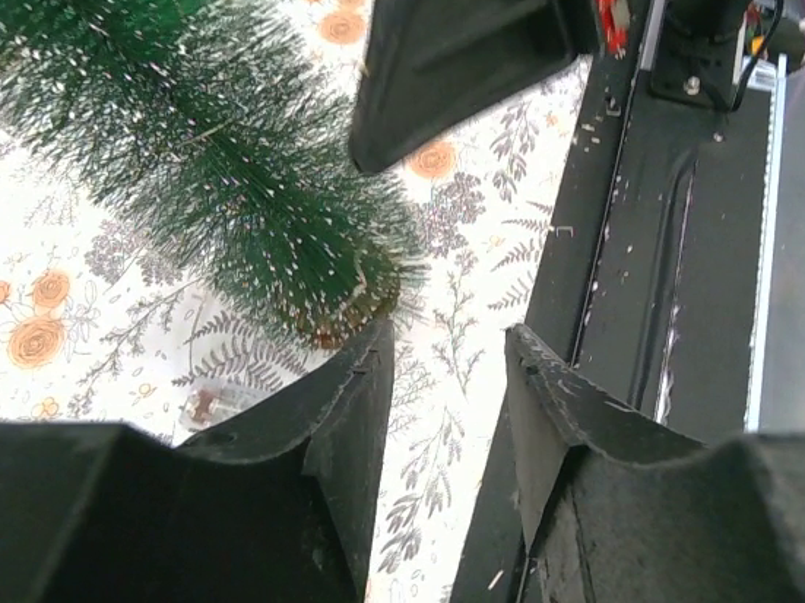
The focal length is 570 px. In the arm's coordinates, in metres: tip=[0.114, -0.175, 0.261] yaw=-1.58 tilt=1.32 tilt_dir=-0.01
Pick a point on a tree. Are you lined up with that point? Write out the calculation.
Tree: at (139, 69)
Going straight down, the gripper lands at: (449, 460)
Offset right in the picture ≈ -0.113 m
Offset up in the picture ≈ 0.103 m
Picture right, in the arm's axes = (cos(yaw), sin(yaw)) = (cos(-1.58), sin(-1.58)) = (-0.009, -1.000)
Picture up, in the arm's axes = (-sin(yaw), cos(yaw)) = (1.000, -0.009)
Move = offset right * picture right + offset up * picture up = -0.113 * (-0.009, -1.000) + 0.103 * (1.000, -0.009) = (0.104, 0.112) m
New position = tip + move = (0.114, -0.175) + (0.104, 0.112) = (0.218, -0.063) m
Length of the move = sqrt(0.104^2 + 0.112^2) = 0.153 m
Lined up (within 0.02 m)? 0.153 >= 0.02, so no
